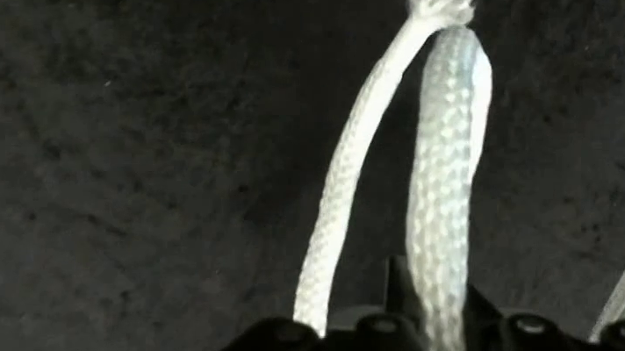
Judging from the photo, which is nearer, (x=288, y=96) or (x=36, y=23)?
(x=36, y=23)

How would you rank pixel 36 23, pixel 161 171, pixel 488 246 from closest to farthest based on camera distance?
pixel 36 23 → pixel 161 171 → pixel 488 246

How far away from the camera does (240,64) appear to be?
27.7 centimetres

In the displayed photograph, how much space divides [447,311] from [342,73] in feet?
0.547

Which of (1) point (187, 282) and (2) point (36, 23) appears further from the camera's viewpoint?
(1) point (187, 282)

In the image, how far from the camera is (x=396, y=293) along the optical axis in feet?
0.477

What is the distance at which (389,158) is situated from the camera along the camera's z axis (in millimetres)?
306

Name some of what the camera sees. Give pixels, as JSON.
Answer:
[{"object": "rope", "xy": [441, 171]}]

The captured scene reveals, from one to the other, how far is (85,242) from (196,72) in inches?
3.58

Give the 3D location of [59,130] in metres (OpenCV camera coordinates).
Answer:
(-0.106, -0.019, 0.269)

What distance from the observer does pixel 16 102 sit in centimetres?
26.2

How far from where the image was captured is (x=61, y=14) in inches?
10.11

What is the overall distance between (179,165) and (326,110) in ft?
0.229

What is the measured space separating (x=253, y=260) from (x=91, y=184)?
0.082 m

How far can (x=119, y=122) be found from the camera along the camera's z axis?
27.4 centimetres

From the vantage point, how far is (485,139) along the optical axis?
0.313 m

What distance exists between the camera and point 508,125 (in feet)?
1.027

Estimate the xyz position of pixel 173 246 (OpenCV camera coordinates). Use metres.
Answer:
(-0.064, 0.033, 0.295)
